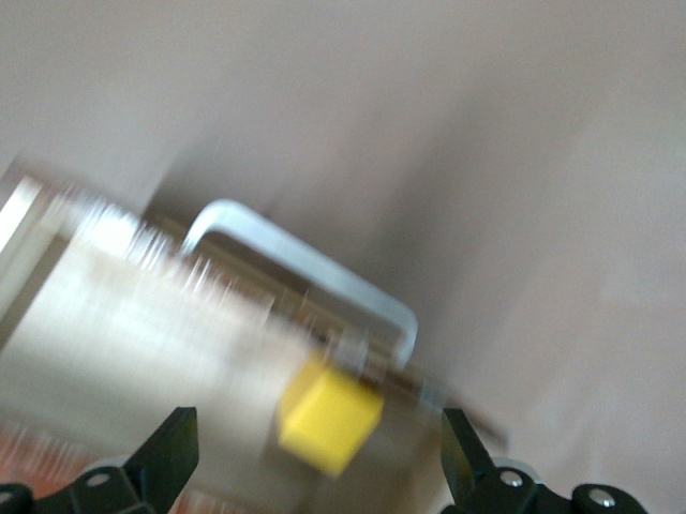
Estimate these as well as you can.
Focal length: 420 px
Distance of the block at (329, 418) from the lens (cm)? 27.0
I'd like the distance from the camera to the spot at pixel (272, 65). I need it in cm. 38.1
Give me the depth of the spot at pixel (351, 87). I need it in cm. 39.8
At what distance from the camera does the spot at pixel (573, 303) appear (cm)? 48.4
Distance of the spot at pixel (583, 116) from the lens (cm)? 45.3
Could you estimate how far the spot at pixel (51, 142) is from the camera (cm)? 35.2
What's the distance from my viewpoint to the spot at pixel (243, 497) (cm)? 31.3
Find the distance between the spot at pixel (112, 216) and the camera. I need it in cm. 22.3
